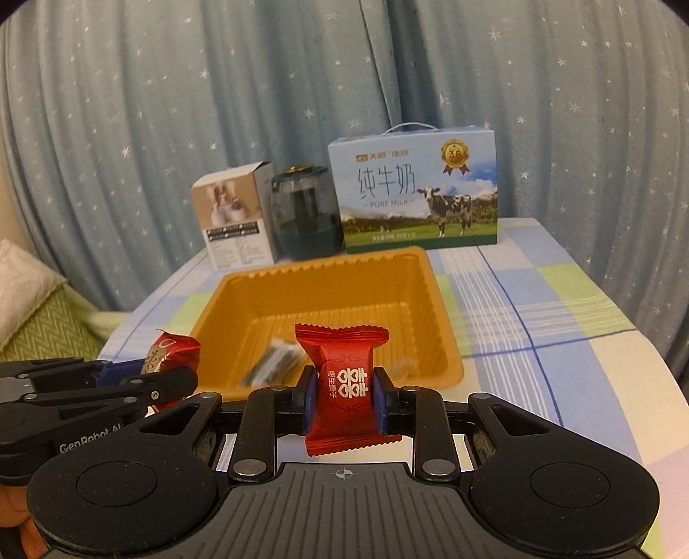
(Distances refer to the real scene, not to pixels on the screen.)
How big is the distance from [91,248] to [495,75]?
1.351m

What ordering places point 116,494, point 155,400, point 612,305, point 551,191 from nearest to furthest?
point 116,494 < point 155,400 < point 612,305 < point 551,191

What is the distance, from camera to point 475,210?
1.640 feet

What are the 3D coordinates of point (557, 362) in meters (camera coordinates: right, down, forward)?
(0.228, 0.070, 0.286)

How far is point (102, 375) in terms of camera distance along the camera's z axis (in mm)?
154

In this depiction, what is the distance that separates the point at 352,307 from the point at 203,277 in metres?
0.356

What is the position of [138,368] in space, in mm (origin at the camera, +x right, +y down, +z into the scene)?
(-136, 47, 176)

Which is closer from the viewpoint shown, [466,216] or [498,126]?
[466,216]

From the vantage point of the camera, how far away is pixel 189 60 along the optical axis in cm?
56.2

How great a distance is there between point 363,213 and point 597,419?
45.5 centimetres

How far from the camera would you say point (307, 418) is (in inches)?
3.67

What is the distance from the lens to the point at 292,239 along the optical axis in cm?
56.1

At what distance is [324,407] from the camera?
0.128 meters

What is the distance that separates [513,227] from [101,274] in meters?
1.360

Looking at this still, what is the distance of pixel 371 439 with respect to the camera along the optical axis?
13.0 cm

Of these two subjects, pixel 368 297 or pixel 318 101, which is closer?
pixel 368 297

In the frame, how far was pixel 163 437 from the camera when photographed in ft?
0.200
